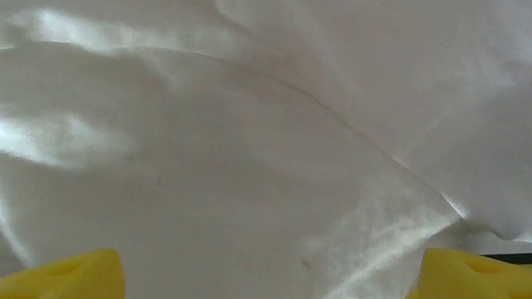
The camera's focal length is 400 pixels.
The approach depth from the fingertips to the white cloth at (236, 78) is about 5.9 centimetres.
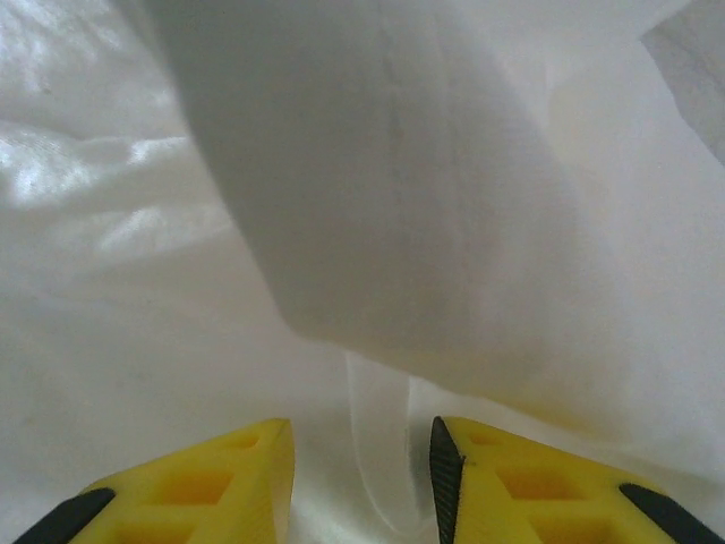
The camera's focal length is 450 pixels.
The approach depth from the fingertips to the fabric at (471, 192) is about 7.0 centimetres.
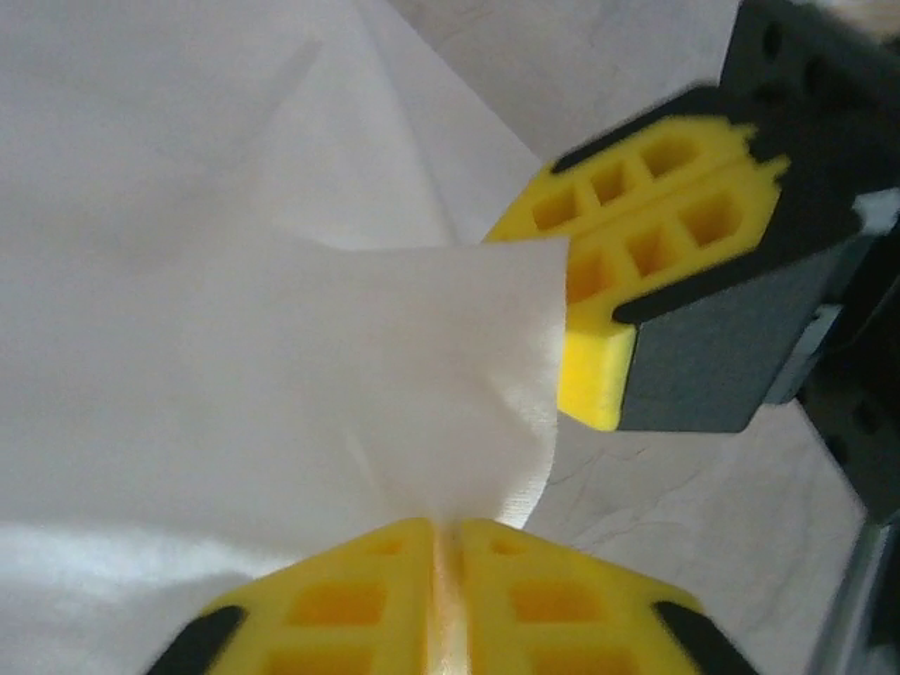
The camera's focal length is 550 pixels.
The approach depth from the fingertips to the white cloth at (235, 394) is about 10.1 centimetres.
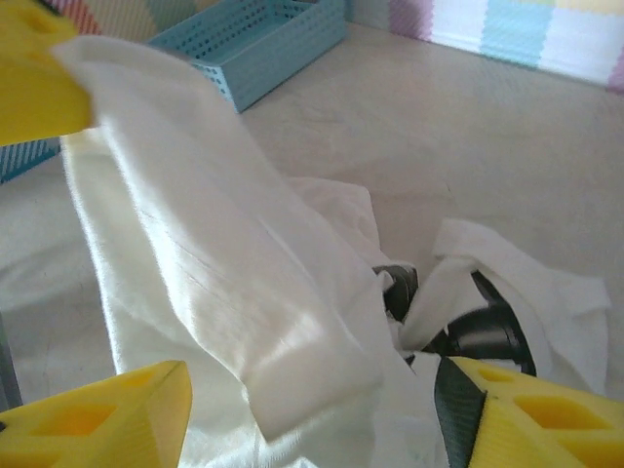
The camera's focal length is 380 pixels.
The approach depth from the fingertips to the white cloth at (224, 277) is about 1.9 centimetres.
